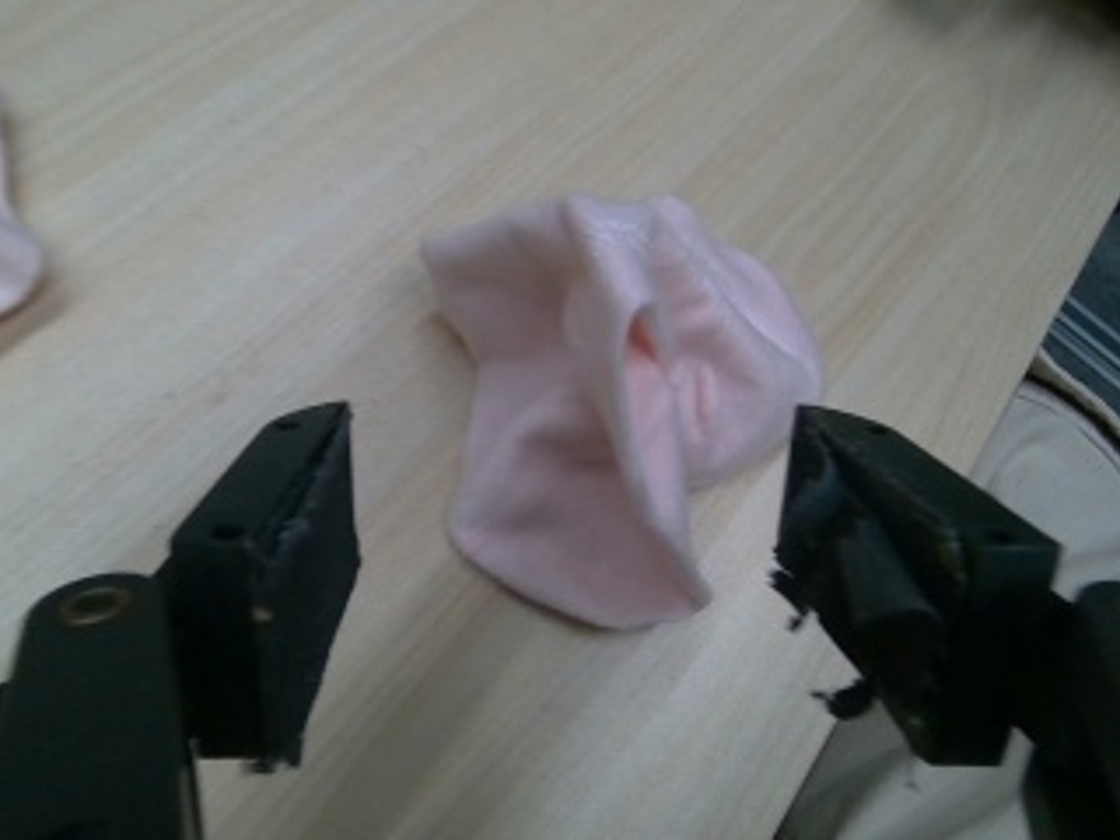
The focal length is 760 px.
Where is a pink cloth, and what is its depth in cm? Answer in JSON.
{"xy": [561, 285], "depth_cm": 14.5}
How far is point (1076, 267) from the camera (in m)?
0.234
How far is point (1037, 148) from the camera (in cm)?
25.3
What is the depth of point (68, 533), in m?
0.148
